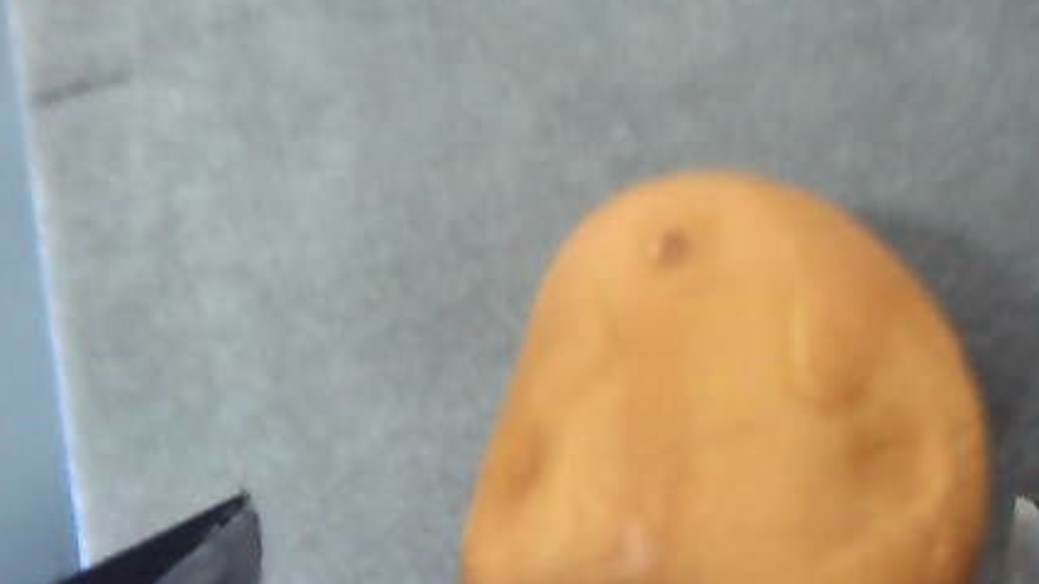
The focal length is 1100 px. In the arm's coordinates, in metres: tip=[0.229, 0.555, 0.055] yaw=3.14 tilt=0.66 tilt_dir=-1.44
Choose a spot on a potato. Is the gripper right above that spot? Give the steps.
Potato: pixel (722, 514)
Going straight down, the gripper lands at: (656, 526)
Offset right in the picture ≈ 0.009 m
Offset up in the picture ≈ 0.000 m
Picture right, in the arm's axes = (cos(yaw), sin(yaw)) = (cos(3.14), sin(3.14)) = (-1.000, 0.002)
Picture up, in the arm's axes = (-sin(yaw), cos(yaw)) = (-0.002, -1.000)
Move = offset right * picture right + offset up * picture up = 0.009 * (-1.000, 0.002) + 0.000 * (-0.002, -1.000) = (-0.009, 0.000) m
Goal = tip + move = (0.229, 0.555) + (-0.009, 0.000) = (0.220, 0.555) m
Distance to move = sqrt((-0.009)^2 + 0.000^2) = 0.009 m
Lined up (within 0.02 m)? 0.009 < 0.02, so yes
